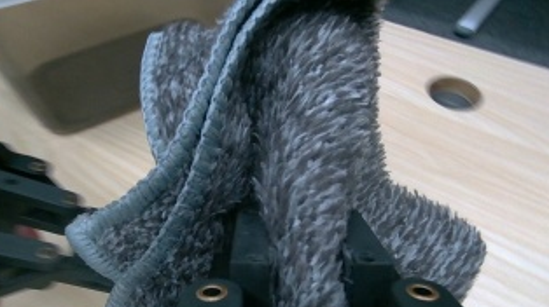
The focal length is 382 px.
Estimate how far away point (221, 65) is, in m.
0.090
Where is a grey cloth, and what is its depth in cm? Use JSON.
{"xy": [311, 156], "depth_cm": 8.6}
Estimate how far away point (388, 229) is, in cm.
10.8
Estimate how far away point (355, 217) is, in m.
0.092
